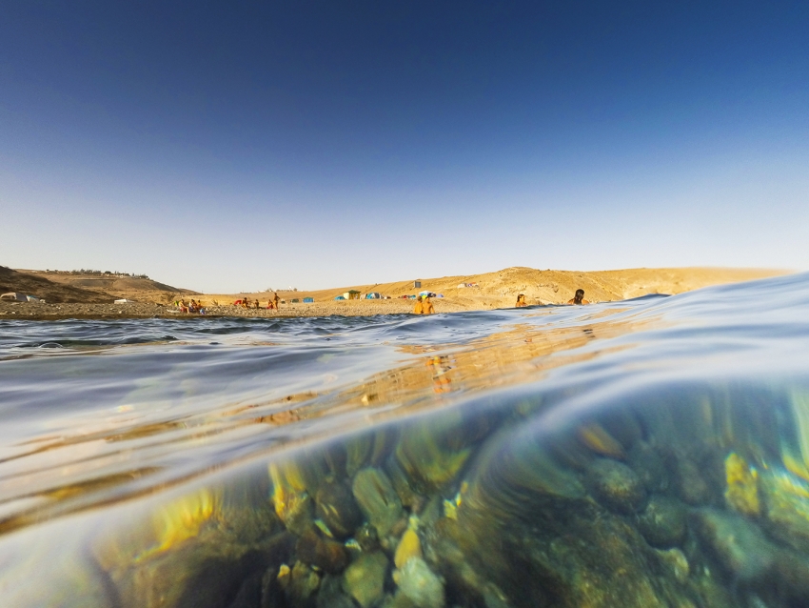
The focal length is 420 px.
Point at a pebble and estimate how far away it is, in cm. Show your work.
Position in the image: (734, 542)
Edge pixels: (695, 511), (767, 569)
Span in the image = √((767 - 695)² + (569 - 511)²) = 92 px
Actual span ≈ 18.2 cm
Depth = focal length · actual span / span in the image = 420 · 18.2 / 92 = 83.1 cm
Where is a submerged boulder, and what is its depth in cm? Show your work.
Position in the image: (377, 499)
Edge pixels: (363, 469), (390, 529)
Span in the image = √((390 - 363)² + (529 - 469)²) = 66 px
Actual span ≈ 16.5 cm
Depth = focal length · actual span / span in the image = 420 · 16.5 / 66 = 105.0 cm
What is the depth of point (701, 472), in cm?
95.6
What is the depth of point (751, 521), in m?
0.84
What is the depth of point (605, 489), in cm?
95.6
